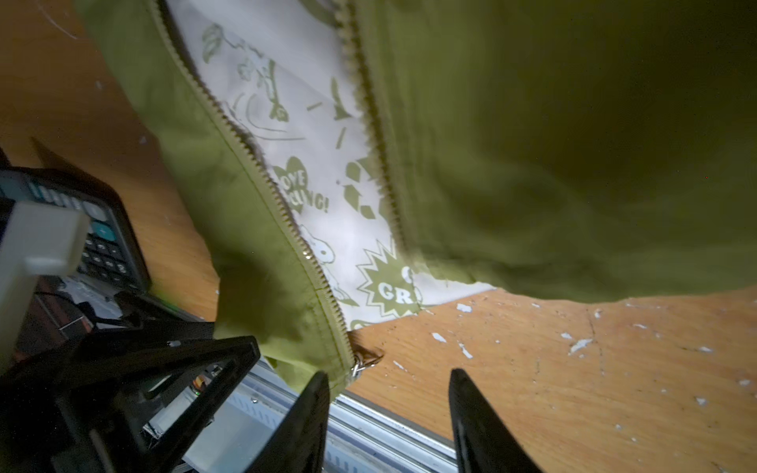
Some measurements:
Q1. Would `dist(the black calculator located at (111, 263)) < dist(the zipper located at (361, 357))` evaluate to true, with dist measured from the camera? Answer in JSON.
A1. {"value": "no"}

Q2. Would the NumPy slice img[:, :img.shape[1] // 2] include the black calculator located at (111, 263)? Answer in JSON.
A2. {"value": "yes"}

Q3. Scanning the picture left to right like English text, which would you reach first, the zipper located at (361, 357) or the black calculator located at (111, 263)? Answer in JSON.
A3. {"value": "the black calculator"}

